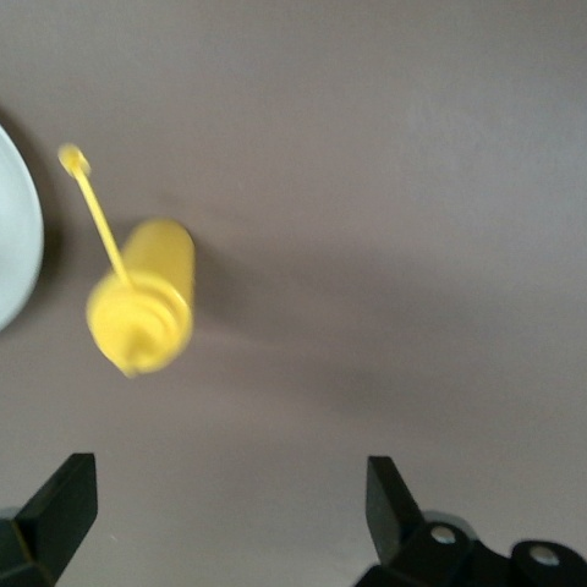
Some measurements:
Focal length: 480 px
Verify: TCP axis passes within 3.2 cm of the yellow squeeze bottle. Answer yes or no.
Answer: No
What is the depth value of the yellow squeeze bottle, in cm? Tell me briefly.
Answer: I'd estimate 21.6 cm.
